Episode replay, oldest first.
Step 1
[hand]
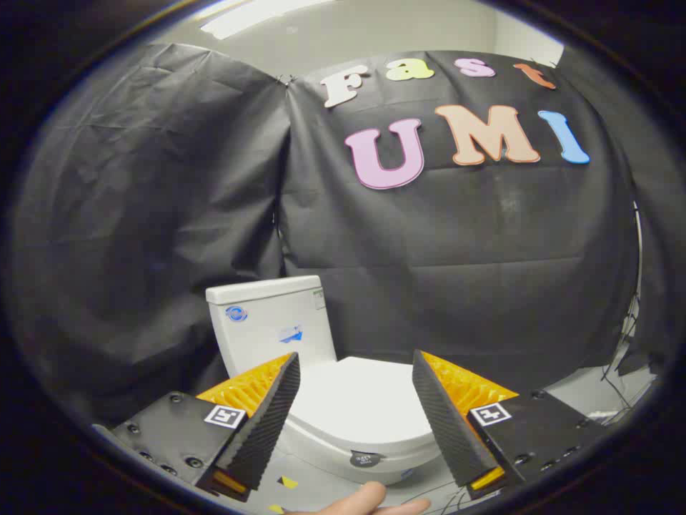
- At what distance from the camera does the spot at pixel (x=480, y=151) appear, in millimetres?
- About 607 mm.
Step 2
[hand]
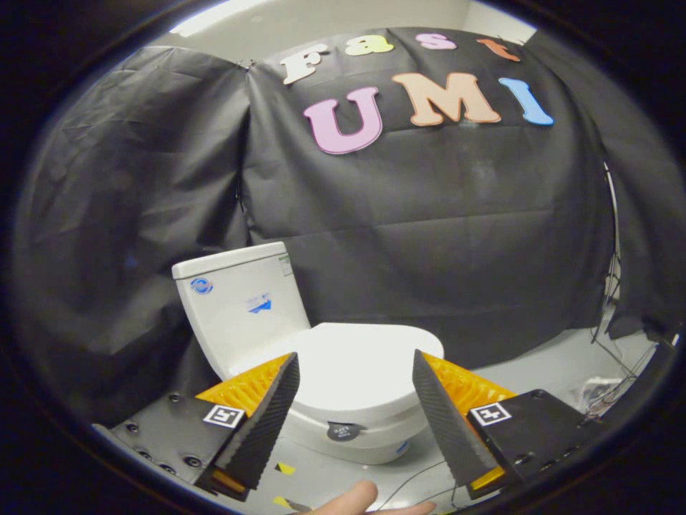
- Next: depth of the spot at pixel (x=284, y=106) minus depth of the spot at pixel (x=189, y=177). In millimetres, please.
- About 130 mm.
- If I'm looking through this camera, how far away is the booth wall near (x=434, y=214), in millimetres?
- About 702 mm.
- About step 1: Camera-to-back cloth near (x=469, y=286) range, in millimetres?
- About 673 mm.
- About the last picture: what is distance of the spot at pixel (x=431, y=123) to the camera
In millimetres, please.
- About 615 mm.
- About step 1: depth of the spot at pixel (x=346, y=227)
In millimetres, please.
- About 881 mm.
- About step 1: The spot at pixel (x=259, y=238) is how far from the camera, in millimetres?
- About 878 mm.
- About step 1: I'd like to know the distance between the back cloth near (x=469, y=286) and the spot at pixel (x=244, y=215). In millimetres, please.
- About 850 mm.
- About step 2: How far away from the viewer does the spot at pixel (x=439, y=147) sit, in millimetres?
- About 650 mm.
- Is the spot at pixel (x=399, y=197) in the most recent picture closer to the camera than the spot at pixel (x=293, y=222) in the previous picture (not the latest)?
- Yes.
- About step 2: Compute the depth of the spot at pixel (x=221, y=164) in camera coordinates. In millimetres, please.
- About 796 mm.
